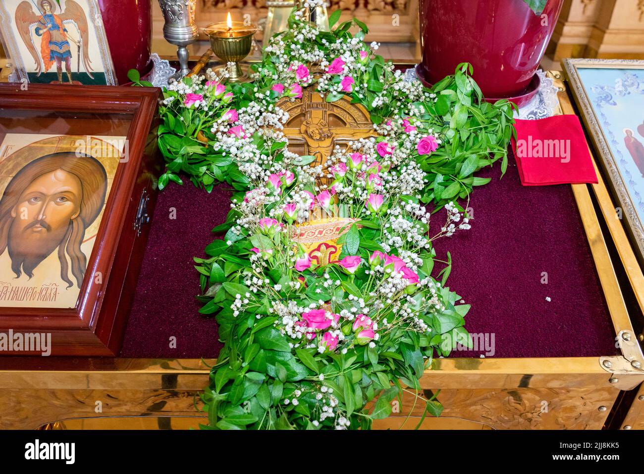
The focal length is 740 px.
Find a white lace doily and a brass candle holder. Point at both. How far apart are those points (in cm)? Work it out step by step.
White lace doily: at (534, 105), depth: about 115.7 cm
Brass candle holder: at (231, 45), depth: about 113.7 cm
Difference across the image: about 48.1 cm
Depth difference = 115.7 - 113.7 = 2.0 cm
Straight-line distance = sqrt(difference across the image^2 + depth difference^2) = sqrt(48.1^2 + 2.0^2) = 48.1 cm
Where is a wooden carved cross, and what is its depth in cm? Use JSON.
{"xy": [323, 125], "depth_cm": 107.5}
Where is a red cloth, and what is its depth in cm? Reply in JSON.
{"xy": [553, 151], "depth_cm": 107.9}
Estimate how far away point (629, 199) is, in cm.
100.9
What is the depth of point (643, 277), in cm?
93.0
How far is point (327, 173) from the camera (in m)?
1.003
